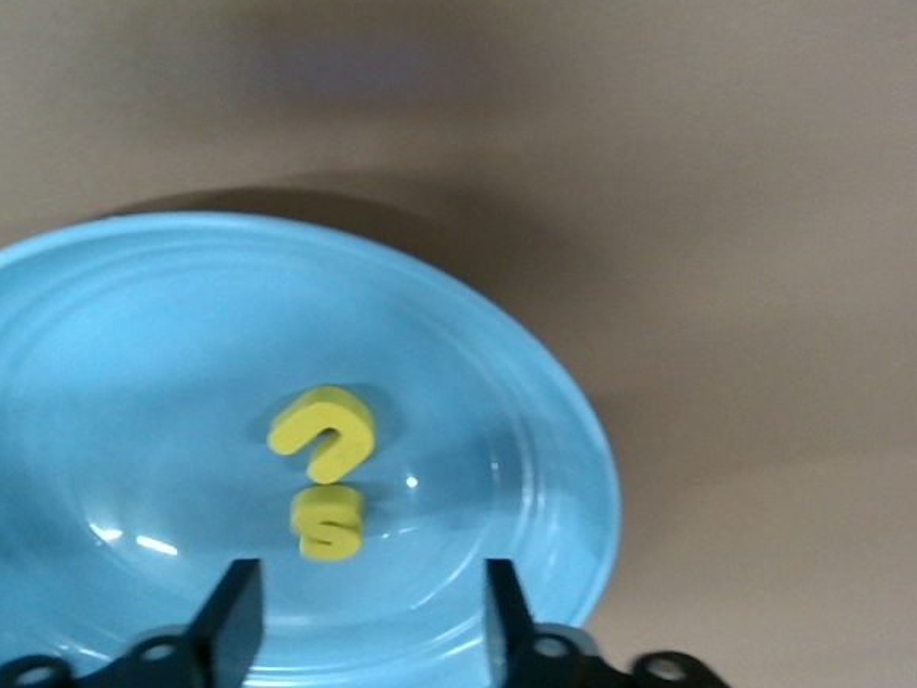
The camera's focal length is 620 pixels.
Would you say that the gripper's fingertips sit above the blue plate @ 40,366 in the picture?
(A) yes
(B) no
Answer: B
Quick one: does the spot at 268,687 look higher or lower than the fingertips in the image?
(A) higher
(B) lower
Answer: B
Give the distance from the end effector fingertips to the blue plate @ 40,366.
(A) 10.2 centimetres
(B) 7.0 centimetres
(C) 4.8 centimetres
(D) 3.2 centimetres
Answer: A
